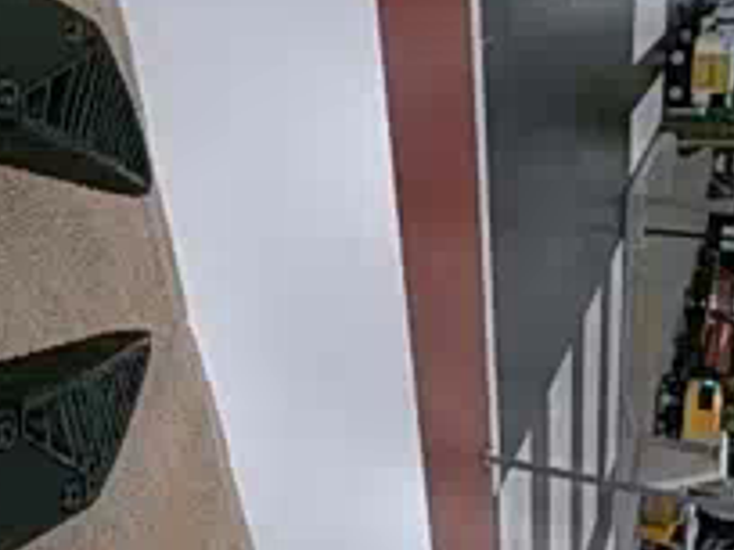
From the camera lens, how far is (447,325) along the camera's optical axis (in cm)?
318.4

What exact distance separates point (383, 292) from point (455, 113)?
260.9 centimetres

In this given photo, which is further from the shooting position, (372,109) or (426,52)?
(426,52)

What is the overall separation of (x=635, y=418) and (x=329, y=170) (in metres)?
8.172

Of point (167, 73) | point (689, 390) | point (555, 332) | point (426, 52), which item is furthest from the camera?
point (689, 390)

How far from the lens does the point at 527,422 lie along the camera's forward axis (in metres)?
4.288

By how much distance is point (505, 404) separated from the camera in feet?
12.863

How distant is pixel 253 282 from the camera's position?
396 millimetres

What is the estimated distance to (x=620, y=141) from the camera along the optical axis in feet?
19.739

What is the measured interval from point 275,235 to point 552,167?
407.3cm

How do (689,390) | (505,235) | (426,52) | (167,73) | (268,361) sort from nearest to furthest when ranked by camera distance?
(167,73)
(268,361)
(426,52)
(505,235)
(689,390)

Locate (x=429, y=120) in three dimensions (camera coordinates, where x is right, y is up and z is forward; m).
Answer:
(0.235, 0.566, 2.833)

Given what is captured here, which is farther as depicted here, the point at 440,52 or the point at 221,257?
the point at 440,52

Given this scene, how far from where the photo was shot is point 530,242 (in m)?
4.093

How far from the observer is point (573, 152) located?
4.695m

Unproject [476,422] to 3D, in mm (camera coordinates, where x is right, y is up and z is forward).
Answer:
(514, -684, 3602)

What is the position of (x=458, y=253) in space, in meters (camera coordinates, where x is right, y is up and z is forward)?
(0.384, 0.090, 3.205)

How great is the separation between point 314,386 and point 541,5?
3.803 m

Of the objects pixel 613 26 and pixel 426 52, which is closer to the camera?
pixel 426 52

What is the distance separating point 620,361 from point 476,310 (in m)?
3.739

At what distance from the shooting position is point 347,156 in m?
0.460

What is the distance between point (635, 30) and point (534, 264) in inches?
122.04

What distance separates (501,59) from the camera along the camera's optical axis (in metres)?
3.405
